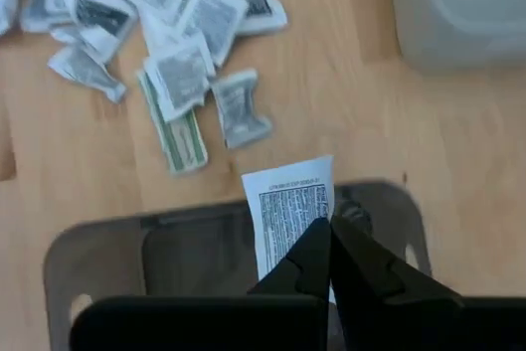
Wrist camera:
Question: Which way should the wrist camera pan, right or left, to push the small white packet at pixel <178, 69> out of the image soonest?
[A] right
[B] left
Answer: A

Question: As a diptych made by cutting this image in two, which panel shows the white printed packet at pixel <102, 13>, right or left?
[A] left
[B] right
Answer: A

